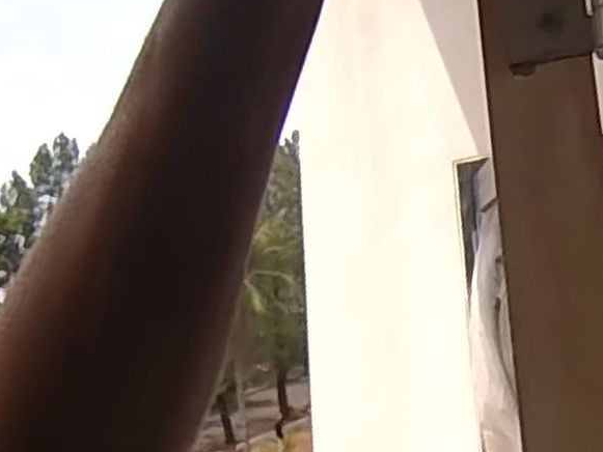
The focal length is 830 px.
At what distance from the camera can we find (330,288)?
8.856 feet

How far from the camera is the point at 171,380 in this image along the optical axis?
273 mm

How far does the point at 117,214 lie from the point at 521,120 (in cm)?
13.0

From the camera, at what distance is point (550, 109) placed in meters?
0.26

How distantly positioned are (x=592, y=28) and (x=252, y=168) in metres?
0.12

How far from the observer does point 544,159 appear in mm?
259

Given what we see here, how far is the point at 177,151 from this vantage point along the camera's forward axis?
256 mm

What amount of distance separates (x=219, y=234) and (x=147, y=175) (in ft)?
0.11

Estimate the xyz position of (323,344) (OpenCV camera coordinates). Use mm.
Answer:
(69, 377, 2732)

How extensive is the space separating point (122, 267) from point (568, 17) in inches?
6.35

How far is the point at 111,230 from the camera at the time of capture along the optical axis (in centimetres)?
24.9

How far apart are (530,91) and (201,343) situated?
0.444 ft

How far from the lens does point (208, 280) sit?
27.6 cm

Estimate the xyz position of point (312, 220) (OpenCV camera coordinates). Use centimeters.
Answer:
(3.5, -2.4, 270.2)

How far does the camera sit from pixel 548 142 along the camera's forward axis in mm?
259

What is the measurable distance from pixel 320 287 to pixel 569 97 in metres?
2.45

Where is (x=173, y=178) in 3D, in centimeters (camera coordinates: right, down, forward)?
(-4.0, -1.5, 25.8)

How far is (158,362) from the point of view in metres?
0.27
